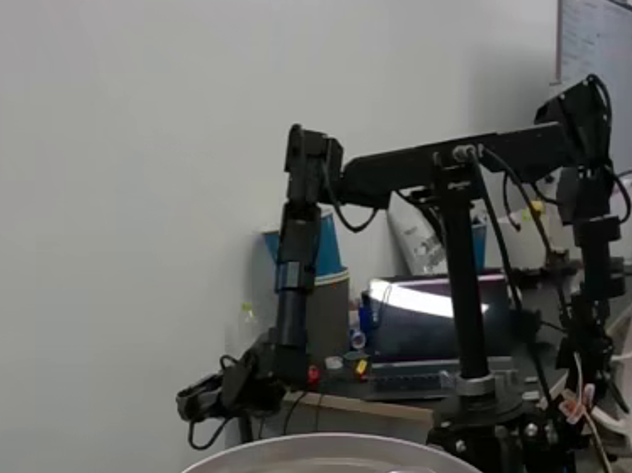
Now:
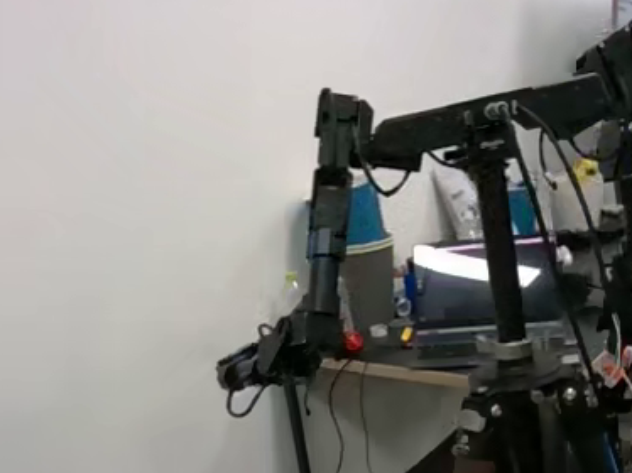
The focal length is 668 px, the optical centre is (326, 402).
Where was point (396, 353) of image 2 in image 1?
[351, 386]
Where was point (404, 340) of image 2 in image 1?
[359, 373]
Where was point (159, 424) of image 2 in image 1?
[111, 455]
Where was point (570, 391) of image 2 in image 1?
[531, 426]
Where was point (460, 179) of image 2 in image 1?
[414, 217]
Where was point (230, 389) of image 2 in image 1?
[191, 421]
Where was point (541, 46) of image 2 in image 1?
[490, 93]
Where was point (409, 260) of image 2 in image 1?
[364, 294]
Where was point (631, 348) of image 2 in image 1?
[591, 386]
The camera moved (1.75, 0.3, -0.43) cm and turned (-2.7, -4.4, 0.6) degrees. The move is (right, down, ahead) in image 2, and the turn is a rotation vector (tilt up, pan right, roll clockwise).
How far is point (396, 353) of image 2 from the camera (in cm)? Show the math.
Match in image 1: (351, 386)
Lens distortion: small
Without the rotation = (351, 386) rotated by (2.7, 4.4, -0.6) degrees = (402, 354)
Shift in x = 402 - 396 = 6 px, too small to triangulate
Depth by eye ≈ 164.5 cm
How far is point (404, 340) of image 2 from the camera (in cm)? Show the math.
Match in image 1: (359, 373)
Lens distortion: small
Without the rotation = (359, 373) rotated by (2.7, 4.4, -0.6) degrees = (410, 340)
Shift in x = 410 - 404 = 6 px, too small to triangulate
Depth by eye ≈ 169.9 cm
